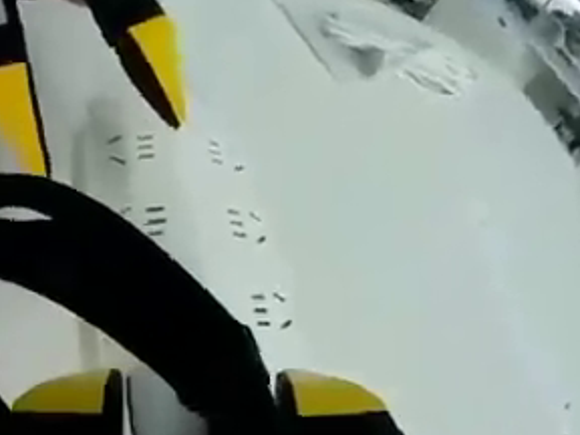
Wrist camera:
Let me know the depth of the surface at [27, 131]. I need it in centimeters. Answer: 14.6 cm
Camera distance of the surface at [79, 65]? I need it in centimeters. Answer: 26.1 cm
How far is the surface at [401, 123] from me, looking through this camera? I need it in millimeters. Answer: 427 mm
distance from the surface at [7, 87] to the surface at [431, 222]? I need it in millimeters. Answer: 322 mm
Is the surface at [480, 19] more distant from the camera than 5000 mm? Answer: nope
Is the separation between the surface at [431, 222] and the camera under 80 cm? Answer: yep
